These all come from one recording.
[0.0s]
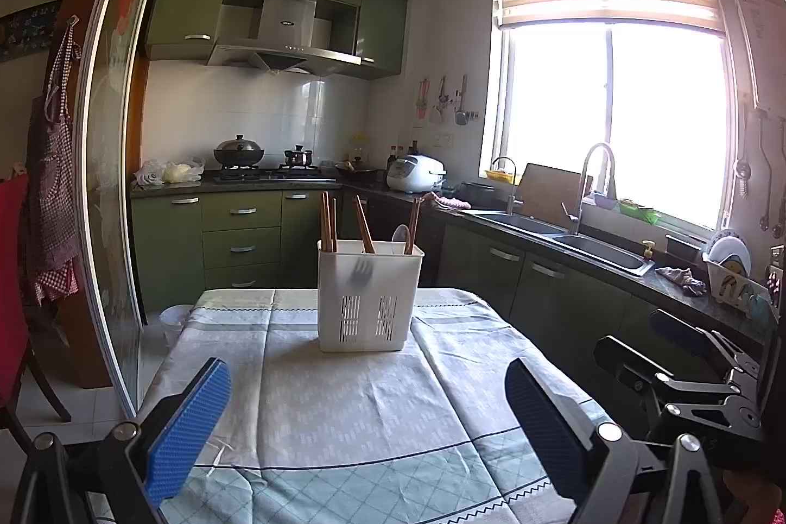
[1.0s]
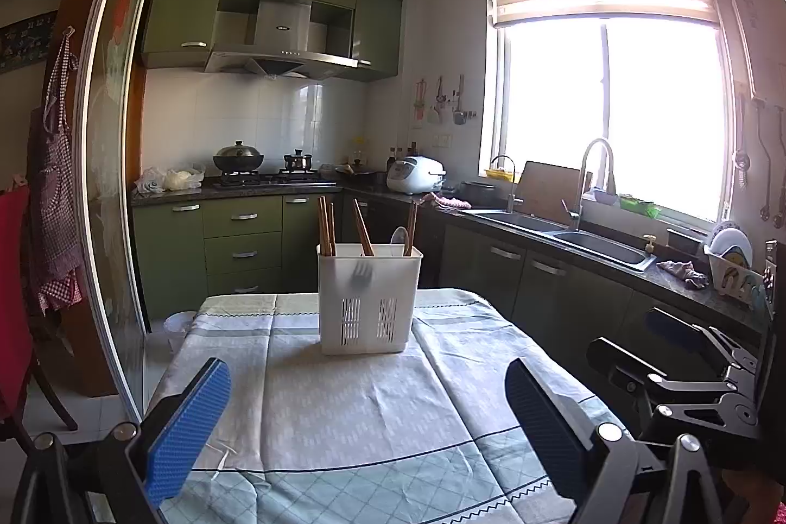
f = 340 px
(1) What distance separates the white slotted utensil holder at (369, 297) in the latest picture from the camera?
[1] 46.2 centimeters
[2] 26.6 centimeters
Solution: [1] 46.2 centimeters
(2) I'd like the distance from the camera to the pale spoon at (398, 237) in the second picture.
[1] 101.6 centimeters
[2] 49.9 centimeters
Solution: [2] 49.9 centimeters
